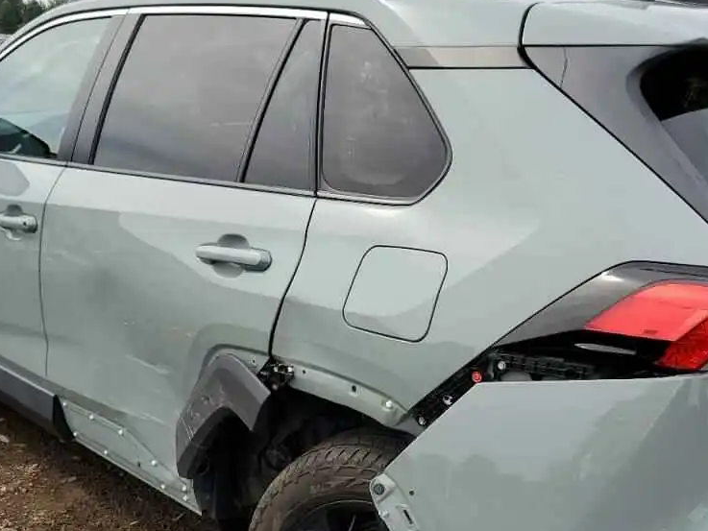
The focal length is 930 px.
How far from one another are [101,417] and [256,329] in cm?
101

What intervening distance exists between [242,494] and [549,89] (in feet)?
4.96

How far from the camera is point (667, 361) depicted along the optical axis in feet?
5.49

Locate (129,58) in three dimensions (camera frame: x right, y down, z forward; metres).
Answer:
(-0.71, -0.65, 3.06)

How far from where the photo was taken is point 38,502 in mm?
3559

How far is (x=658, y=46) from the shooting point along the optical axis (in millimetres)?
1896

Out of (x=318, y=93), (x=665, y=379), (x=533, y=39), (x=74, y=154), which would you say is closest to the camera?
(x=665, y=379)

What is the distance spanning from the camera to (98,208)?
2897 mm

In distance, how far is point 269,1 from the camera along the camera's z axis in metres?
2.62

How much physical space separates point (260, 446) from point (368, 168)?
893mm

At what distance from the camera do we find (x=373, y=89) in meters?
2.29

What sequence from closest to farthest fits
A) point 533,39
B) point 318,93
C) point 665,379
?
point 665,379
point 533,39
point 318,93

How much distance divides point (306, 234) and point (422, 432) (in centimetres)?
59

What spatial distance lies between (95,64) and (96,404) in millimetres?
1120

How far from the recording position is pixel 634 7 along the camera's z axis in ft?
7.04

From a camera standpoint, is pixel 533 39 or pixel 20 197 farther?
pixel 20 197

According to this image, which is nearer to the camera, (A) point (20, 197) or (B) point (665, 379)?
(B) point (665, 379)

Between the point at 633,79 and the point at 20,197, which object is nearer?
the point at 633,79

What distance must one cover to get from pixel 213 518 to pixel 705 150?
1.75 metres

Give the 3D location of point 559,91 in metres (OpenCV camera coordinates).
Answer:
(0.43, -0.36, 1.95)

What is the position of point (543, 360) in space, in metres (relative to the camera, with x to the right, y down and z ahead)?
(0.37, 0.19, 1.79)

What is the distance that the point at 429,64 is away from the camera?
214 centimetres

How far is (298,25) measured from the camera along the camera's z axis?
2.52 metres
